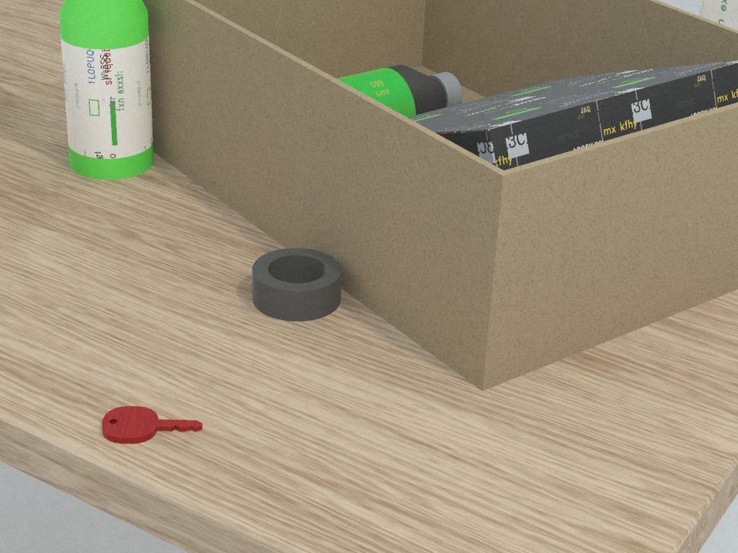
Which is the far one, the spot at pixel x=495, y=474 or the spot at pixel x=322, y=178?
the spot at pixel x=322, y=178
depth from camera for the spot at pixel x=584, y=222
69.4 centimetres
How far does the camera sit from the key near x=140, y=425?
65.9 centimetres
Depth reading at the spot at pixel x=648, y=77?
81.3 centimetres
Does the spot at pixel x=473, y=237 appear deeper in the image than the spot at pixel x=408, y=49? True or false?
false
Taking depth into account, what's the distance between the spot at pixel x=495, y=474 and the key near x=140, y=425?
16.9 centimetres
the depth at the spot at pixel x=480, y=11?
102.2 centimetres
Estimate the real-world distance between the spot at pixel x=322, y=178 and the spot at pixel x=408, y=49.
33.7 centimetres
